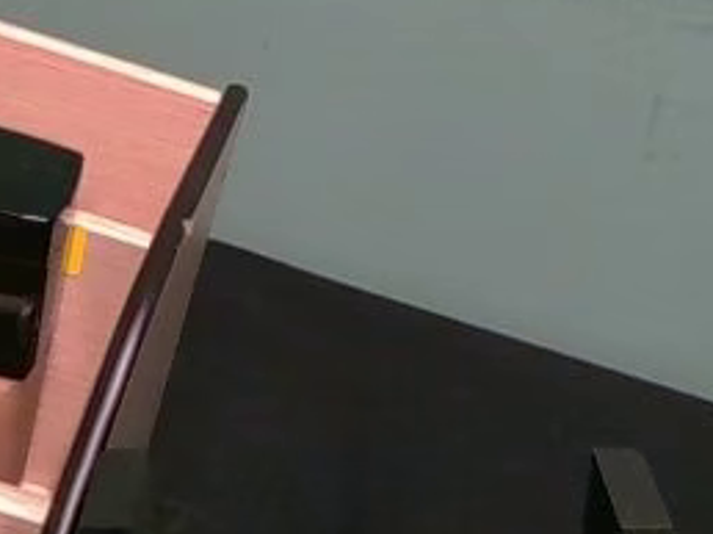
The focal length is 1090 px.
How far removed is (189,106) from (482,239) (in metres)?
0.214

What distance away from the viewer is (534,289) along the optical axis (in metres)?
0.471

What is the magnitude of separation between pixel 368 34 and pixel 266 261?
10.5 cm

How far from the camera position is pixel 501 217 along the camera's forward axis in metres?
0.453

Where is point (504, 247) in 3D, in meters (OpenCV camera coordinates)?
(0.062, -0.009, 0.461)

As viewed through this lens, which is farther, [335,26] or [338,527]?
[335,26]

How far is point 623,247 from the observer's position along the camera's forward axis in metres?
0.455

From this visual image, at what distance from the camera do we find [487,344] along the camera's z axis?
0.454m

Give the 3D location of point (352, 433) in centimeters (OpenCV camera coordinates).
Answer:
(-0.2, 5.7, 39.1)

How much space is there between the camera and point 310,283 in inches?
17.81

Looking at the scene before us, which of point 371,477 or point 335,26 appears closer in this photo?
point 371,477

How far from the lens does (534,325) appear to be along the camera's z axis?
18.96 inches

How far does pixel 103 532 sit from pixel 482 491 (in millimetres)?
255

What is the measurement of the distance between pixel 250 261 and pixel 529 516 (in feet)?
0.490

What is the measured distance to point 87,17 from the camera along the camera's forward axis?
42.2cm

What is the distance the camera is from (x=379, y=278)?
0.476 meters

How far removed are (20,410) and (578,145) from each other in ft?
0.889

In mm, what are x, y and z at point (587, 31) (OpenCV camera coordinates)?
(87, -89, 406)

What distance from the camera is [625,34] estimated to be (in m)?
0.405

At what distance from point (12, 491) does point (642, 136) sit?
30.2cm
